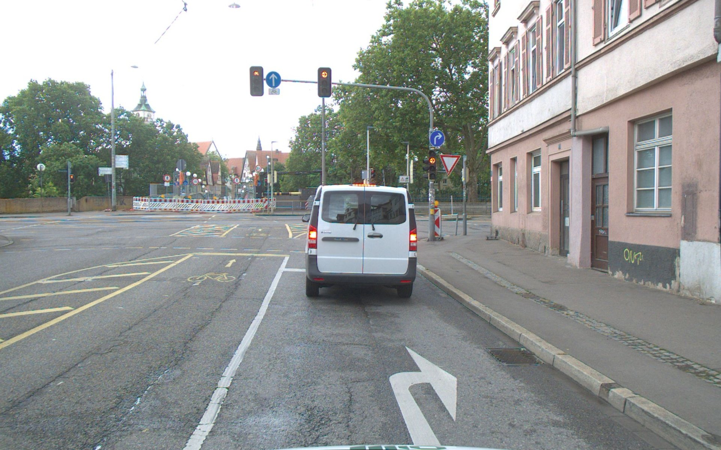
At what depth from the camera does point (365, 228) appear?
381 inches

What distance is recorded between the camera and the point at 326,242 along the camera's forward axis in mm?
9683

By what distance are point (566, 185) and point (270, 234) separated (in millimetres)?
12878

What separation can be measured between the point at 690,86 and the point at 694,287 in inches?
127

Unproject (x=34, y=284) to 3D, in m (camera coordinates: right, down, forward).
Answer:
(-6.36, 1.16, 11.61)

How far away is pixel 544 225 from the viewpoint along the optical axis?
17.6 m

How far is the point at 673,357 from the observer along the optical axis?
6209mm

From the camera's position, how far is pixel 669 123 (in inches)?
441

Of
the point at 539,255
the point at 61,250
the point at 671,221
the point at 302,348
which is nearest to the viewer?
the point at 302,348

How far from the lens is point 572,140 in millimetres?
15284

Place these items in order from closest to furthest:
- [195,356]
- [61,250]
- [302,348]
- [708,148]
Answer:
[195,356] → [302,348] → [708,148] → [61,250]

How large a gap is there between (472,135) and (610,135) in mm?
41574

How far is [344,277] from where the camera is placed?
9577 mm

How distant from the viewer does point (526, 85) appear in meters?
19.2

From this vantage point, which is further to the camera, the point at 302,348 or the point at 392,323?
the point at 392,323

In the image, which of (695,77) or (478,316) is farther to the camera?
(695,77)

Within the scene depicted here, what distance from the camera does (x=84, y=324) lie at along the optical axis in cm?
786

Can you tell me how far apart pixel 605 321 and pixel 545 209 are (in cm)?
974

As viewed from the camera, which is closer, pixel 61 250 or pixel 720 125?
pixel 720 125

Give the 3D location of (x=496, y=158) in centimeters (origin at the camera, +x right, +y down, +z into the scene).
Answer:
(514, -238, 2400)

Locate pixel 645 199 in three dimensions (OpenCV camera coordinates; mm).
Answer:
(5594, -421, 12140)

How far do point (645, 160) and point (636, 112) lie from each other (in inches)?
37.2

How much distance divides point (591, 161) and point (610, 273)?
280 cm
